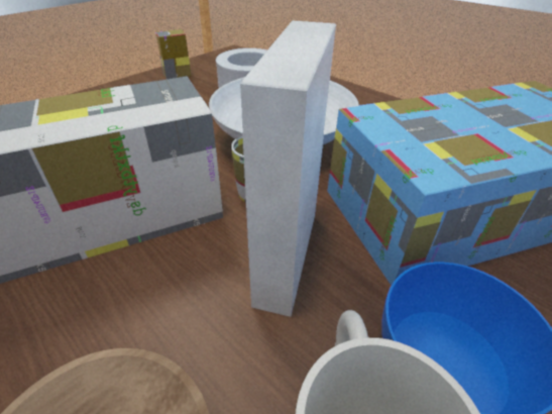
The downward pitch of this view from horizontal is 42 deg.
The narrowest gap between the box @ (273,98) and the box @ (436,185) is 0.030 meters.
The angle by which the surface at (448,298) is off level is 68 deg.
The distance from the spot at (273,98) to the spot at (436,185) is 0.148 meters.
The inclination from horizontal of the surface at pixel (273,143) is 90 deg.
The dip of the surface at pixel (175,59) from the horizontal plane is 90 deg.
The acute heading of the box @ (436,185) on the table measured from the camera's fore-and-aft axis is 72 deg.
